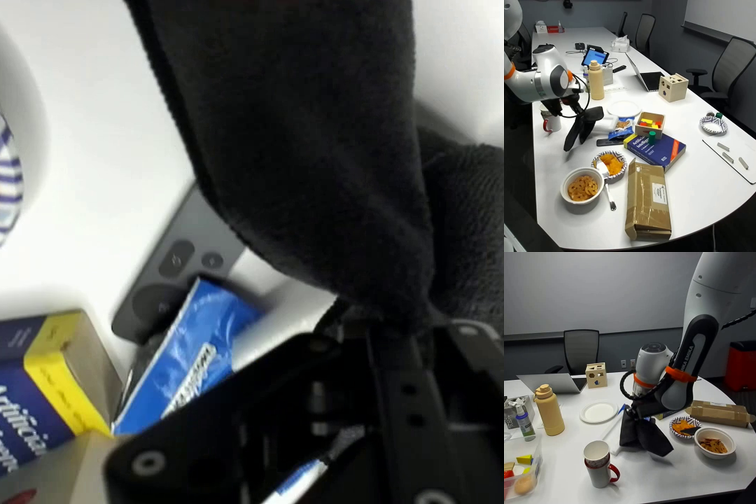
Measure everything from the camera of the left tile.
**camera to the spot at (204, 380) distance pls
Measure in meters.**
Approximately 0.346 meters.

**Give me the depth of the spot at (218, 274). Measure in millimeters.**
321 millimeters, roughly.

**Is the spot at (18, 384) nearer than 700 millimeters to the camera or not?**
Yes.

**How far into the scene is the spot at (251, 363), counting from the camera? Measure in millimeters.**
Around 114 millimeters.

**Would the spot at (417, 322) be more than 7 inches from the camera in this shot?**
No.

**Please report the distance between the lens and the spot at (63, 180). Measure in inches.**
I'd say 11.4 inches.

